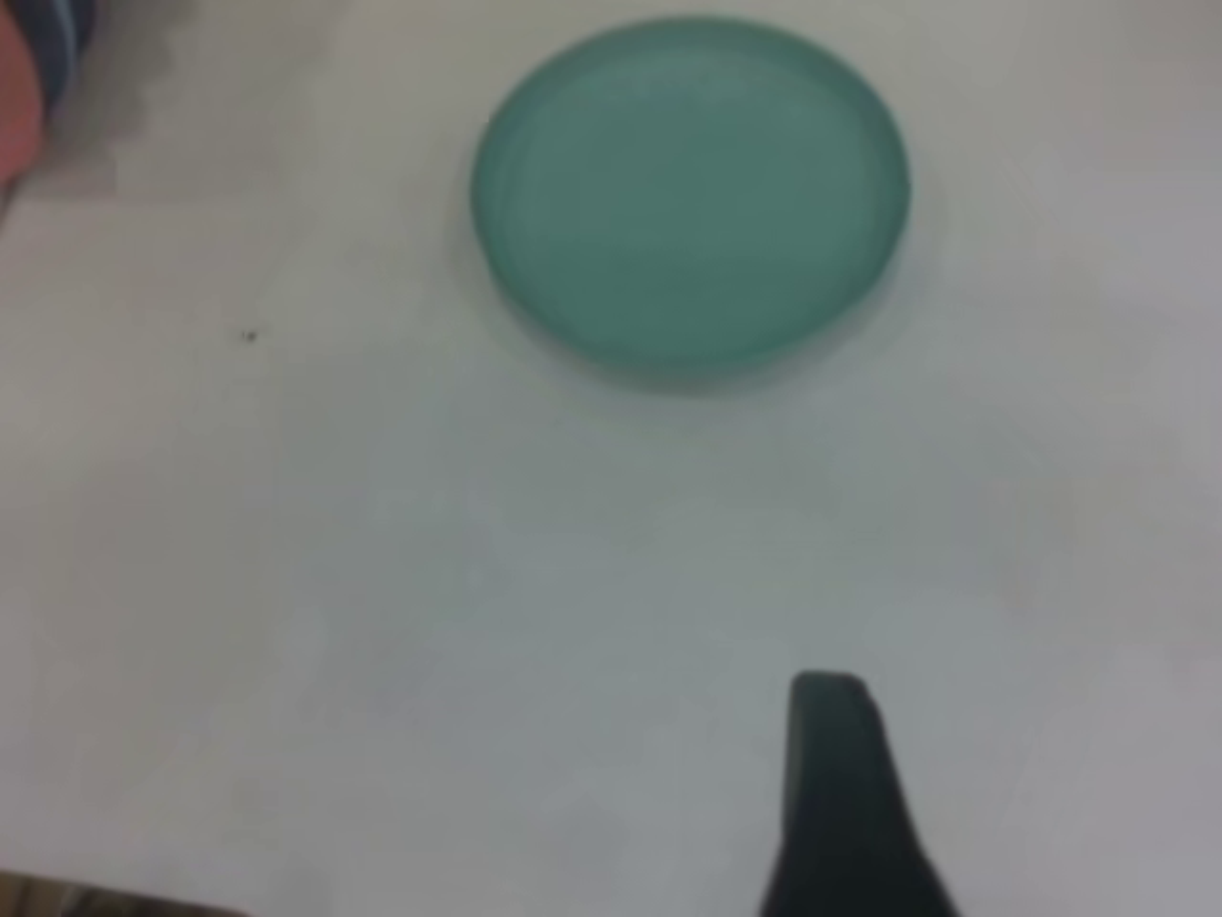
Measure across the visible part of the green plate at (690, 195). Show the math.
Physical size ≈ 20.0 cm
Edges: (474, 193), (909, 193)
Apparent size = 909 - 474 = 435 px
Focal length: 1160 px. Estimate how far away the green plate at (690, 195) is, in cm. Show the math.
Depth = focal length × physical size / apparent size = 1160 × 20.0 / 435 = 53.3 cm
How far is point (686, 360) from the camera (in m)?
0.509
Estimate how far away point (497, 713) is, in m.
0.456
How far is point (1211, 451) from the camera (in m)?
0.478
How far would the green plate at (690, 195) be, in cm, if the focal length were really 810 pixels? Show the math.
Depth = focal length × physical size / apparent size = 810 × 20.0 / 435 = 37.2 cm
